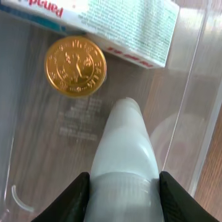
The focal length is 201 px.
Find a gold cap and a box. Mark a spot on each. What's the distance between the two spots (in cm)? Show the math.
Gold cap: pixel (75, 66), depth: about 12.7 cm
Box: pixel (114, 21), depth: about 13.0 cm
Difference in the image plane: about 3.9 cm
Depth difference = 13.0 - 12.7 = 0.3 cm
Distance = sqrt(difference in the image plane^2 + depth difference^2) = sqrt(3.9^2 + 0.3^2) = 3.9 cm
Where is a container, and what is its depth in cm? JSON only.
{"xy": [209, 92], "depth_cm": 20.3}
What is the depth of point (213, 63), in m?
0.199
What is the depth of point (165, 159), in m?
0.207
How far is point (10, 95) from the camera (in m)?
0.179
